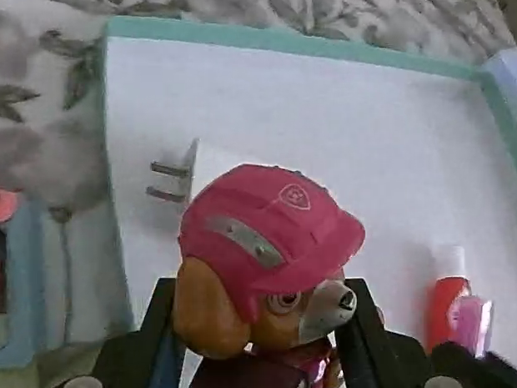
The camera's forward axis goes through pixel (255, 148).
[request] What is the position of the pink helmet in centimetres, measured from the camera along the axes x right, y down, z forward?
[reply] (0.2, 1.3, 9.9)
